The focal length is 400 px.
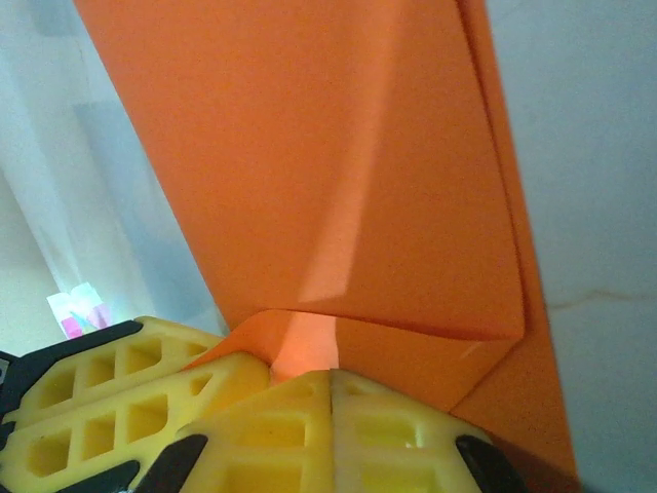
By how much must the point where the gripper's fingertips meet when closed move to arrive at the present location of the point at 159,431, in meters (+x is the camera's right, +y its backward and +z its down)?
(-0.045, -0.010, 0.015)

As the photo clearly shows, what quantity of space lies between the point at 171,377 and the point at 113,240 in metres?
0.133

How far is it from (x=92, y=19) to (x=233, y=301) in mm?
93

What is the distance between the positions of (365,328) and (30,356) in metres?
0.107

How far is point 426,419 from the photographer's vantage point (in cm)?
6.9

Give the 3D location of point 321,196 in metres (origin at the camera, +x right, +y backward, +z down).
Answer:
(-0.001, -0.074, -0.009)

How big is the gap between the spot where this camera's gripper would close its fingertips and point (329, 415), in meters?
0.025

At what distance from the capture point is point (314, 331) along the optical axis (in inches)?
3.56

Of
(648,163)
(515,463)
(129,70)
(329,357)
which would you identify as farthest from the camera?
(129,70)

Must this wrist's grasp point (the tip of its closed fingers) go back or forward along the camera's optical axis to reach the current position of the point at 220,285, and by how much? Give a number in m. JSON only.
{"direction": "forward", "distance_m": 0.029}

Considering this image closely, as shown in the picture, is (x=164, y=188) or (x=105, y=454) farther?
(x=164, y=188)

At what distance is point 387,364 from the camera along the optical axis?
7.7cm

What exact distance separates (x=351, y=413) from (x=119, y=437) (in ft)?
0.204

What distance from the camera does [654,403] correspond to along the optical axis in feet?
0.146

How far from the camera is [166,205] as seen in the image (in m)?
0.134

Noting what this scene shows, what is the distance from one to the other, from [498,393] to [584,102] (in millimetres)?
41

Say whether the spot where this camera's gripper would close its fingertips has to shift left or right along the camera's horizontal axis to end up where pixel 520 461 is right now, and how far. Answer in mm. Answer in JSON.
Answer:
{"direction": "right", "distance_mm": 29}

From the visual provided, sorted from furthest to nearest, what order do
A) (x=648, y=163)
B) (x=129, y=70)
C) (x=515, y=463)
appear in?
1. (x=129, y=70)
2. (x=515, y=463)
3. (x=648, y=163)

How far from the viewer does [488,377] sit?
0.059m

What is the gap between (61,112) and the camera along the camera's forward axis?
0.638ft

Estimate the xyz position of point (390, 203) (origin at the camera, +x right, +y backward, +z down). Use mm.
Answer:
(10, -63, -7)

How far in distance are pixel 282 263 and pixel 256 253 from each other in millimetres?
10

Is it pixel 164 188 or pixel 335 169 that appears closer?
pixel 335 169

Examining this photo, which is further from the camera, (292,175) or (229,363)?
(229,363)

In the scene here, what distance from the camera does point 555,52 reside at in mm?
39

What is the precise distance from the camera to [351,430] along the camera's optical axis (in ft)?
0.214

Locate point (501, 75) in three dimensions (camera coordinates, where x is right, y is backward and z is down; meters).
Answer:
(0.019, -0.043, -0.018)
